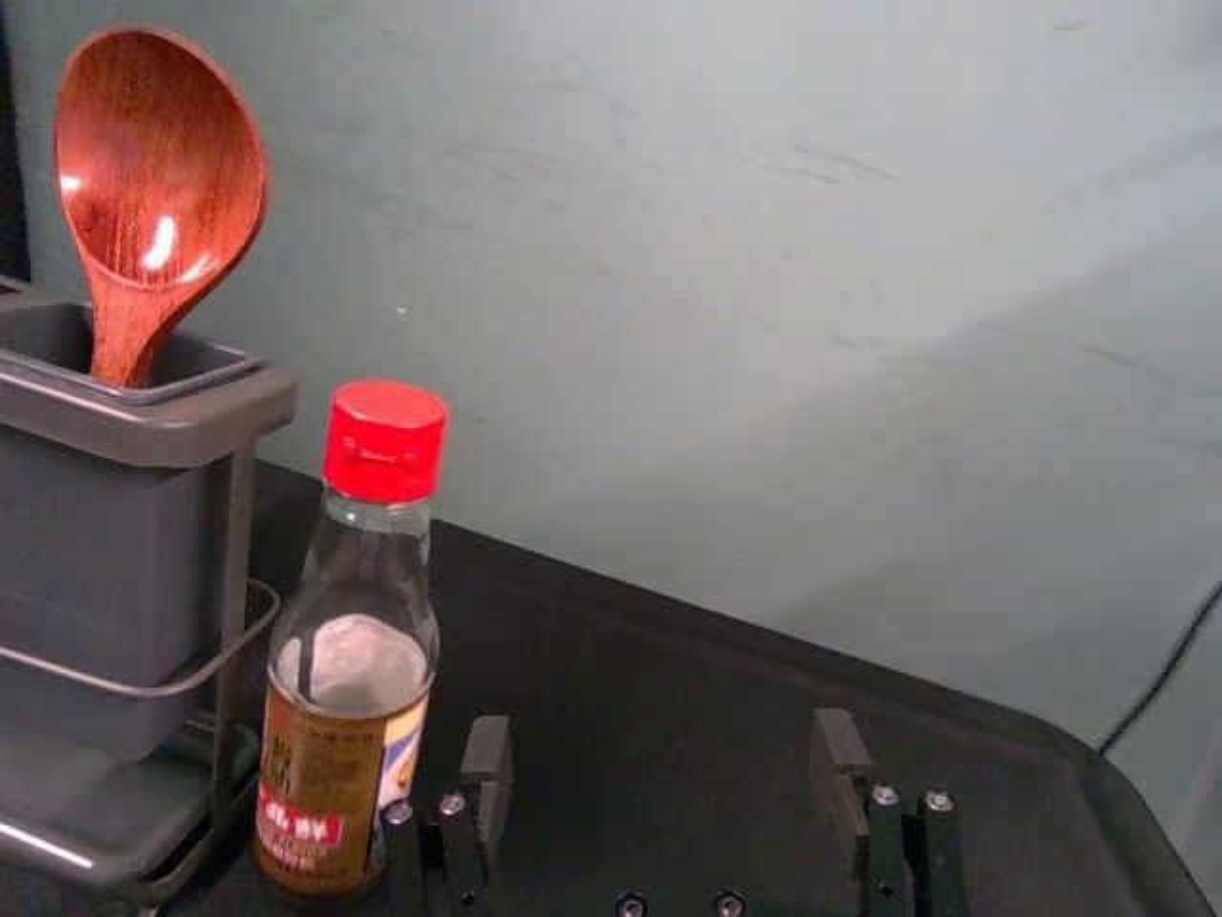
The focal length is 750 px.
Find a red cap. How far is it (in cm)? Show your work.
Location: (388, 425)
Edge pixels: (330, 434), (441, 449)
Size in the image = √((441 − 330)² + (449 − 434)²) = 112 px
Real size ≈ 2.8 cm
Distance from the camera = focal length × real size / size in the image = 750 × 2.8 / 112 = 18.8 cm
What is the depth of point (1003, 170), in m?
0.612
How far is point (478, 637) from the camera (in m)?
0.388
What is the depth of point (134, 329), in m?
0.213
